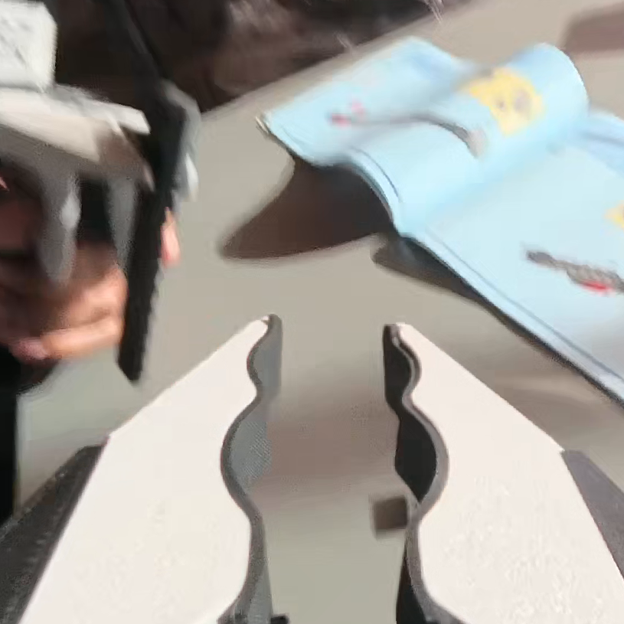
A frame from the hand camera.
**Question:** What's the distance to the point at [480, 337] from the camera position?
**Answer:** 26.2 centimetres

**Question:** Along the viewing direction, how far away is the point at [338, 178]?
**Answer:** 38.3 centimetres

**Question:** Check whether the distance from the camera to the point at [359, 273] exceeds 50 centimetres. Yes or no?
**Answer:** no

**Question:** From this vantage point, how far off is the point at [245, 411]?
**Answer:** 10.2 centimetres

